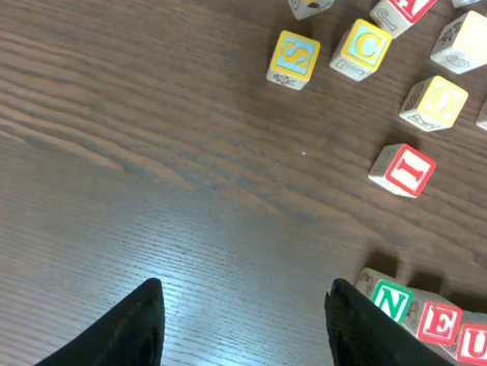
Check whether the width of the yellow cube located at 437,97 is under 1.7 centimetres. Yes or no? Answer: no
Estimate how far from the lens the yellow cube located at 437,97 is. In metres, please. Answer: around 0.245 metres
